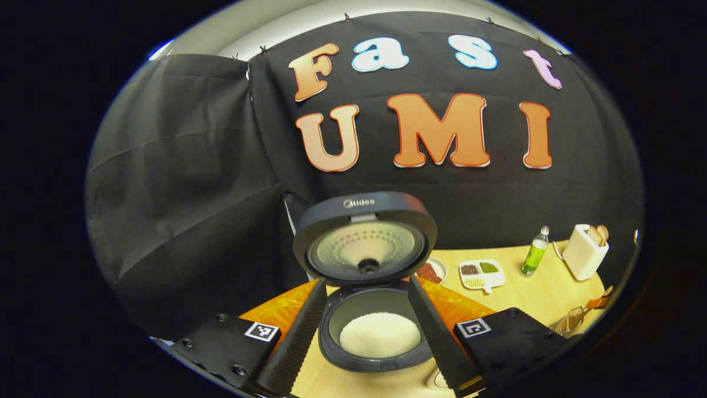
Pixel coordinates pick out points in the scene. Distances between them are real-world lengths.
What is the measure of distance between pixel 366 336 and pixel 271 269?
0.736 metres

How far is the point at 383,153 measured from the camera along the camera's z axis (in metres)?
0.683

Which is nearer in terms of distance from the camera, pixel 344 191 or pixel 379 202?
pixel 379 202

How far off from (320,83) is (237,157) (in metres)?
0.536

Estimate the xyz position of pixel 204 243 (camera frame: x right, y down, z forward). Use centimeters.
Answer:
(-55.4, 18.1, 51.0)

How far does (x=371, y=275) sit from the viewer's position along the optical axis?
351 millimetres

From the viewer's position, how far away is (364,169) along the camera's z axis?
74.7 cm

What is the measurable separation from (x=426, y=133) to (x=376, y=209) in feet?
1.648

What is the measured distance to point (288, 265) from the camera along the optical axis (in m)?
1.009

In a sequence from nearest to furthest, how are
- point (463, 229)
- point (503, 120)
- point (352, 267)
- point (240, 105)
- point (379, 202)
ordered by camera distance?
point (379, 202) → point (352, 267) → point (503, 120) → point (463, 229) → point (240, 105)

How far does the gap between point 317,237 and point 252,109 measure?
3.249 feet

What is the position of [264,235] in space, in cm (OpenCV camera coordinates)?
(-45.2, 20.5, 84.6)

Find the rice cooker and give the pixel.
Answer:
(372,334)

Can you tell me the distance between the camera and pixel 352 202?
226 mm

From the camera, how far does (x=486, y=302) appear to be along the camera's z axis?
34.6cm

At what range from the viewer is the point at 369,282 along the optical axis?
1.184ft

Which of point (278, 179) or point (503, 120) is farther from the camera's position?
point (278, 179)

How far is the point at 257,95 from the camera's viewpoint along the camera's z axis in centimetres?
79.2
